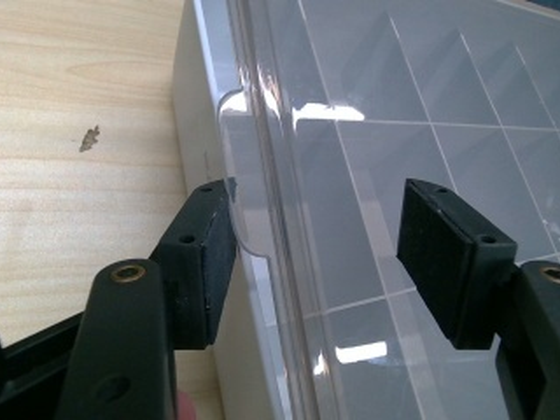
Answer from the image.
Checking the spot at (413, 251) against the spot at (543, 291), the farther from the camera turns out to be the spot at (413, 251).
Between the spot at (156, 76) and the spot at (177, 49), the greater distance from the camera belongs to the spot at (156, 76).
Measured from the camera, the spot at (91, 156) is seven inches away.
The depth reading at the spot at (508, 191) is nine inches.
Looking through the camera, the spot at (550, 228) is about nine inches away.
